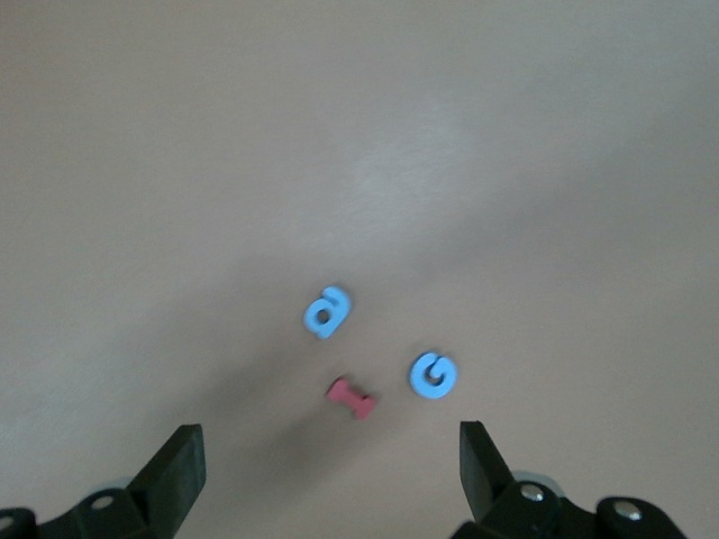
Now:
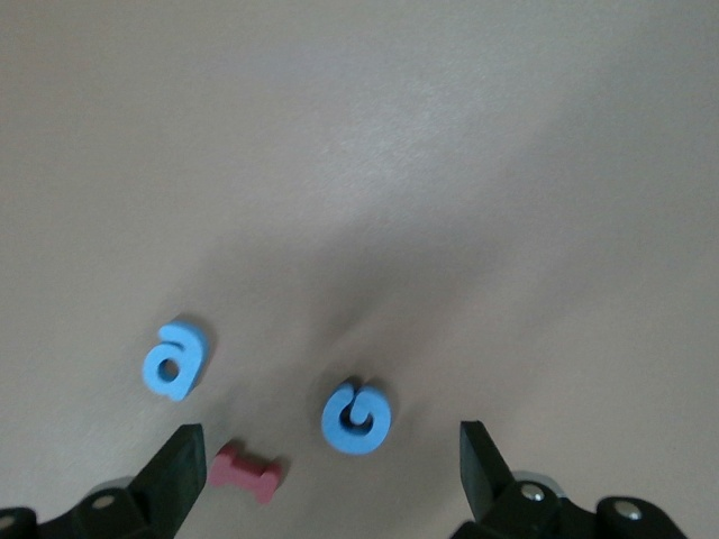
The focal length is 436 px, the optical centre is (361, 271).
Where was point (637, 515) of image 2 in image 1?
on the gripper
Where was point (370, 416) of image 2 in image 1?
[443, 374]
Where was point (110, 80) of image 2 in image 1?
[335, 127]
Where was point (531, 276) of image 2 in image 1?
[558, 307]
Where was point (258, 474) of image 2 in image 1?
[362, 398]
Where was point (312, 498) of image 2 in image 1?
[390, 423]
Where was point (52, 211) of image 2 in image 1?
[274, 197]
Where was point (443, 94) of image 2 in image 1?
[530, 187]
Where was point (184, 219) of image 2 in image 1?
[357, 222]
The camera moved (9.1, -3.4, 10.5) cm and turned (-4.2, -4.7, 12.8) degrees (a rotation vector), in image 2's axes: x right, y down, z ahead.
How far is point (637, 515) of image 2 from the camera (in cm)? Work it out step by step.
Same point in image 1: it moves with the camera, so can't triangulate
Depth by eye ≈ 9.2 cm
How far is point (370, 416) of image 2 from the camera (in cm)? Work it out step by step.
Same point in image 1: (443, 374)
Lens distortion: small
Corrected for the turn = (443, 374) rotated by (4.2, 4.7, -12.8) degrees = (497, 318)
Shift in x = 497 - 370 = 127 px
Pixels from centre = 497 - 361 = 136 px
Depth = (focal length · move right - pixels from centre · move ahead) / shift = (436 · 9.1 - 136 · 10.5) / 127 = (3967.6 - 1428) / 127 = 2539.6 / 127 = 20.0 cm
